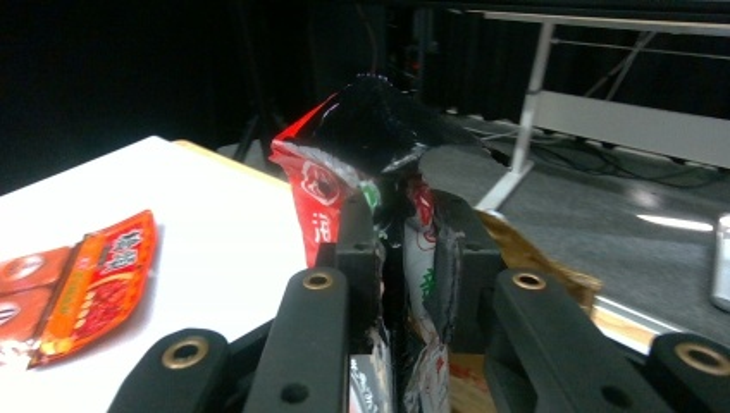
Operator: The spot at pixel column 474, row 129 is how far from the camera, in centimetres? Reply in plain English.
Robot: Along the camera's viewing axis, the spot at pixel column 474, row 129 is 204.8 centimetres out.
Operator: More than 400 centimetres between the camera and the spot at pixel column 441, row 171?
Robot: no
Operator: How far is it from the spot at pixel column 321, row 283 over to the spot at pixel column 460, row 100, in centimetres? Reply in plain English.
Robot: The spot at pixel column 321, row 283 and the spot at pixel column 460, row 100 sit about 224.0 centimetres from each other.
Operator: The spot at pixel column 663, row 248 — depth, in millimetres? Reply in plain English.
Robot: The spot at pixel column 663, row 248 is at a depth of 1286 millimetres.
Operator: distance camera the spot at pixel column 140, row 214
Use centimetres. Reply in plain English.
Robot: Relative to the camera, the spot at pixel column 140, row 214 sits at a depth of 45.5 centimetres.
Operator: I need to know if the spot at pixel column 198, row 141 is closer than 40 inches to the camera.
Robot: no
